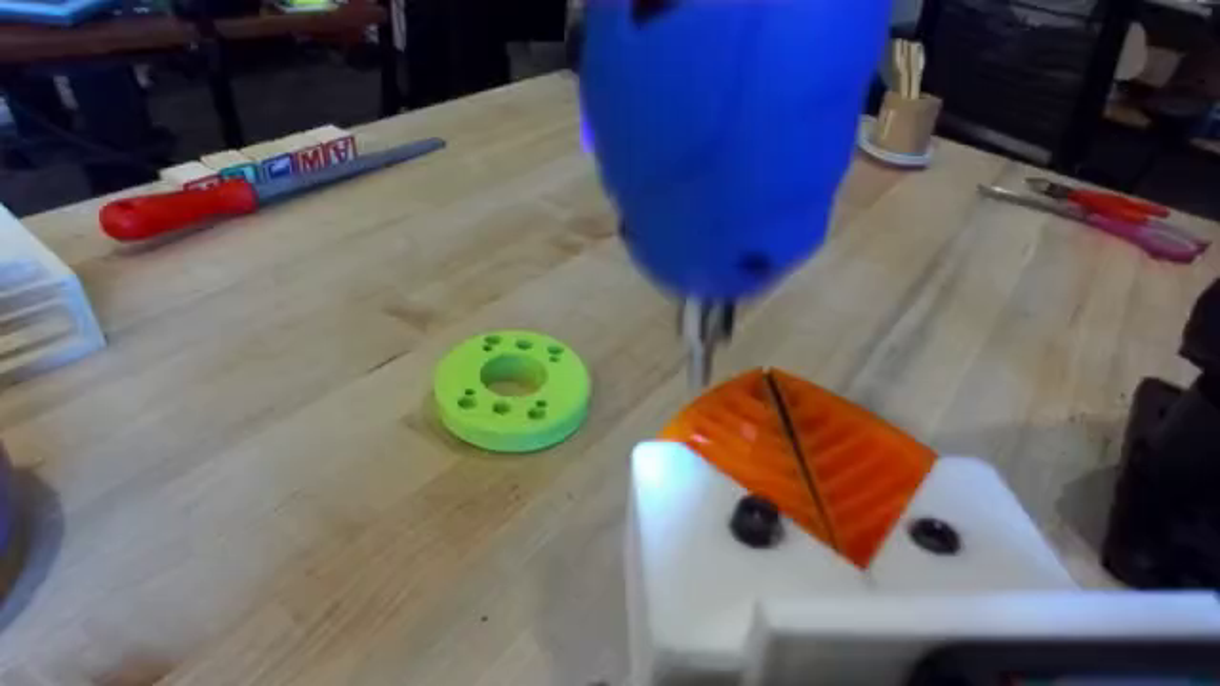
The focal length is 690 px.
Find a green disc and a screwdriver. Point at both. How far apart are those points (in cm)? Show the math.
Green disc: pixel (509, 383), depth ≈ 41.5 cm
Screwdriver: pixel (142, 218), depth ≈ 48.1 cm
Gap across the image ≈ 28.7 cm
Depth gap = 48.1 − 41.5 = 6.6 cm
Distance = √(gap across the image² + depth gap²) = √(28.7² + 6.6²) = 29.4 cm
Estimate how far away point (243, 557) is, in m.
0.31
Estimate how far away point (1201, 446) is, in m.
0.34
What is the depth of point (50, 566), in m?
0.30
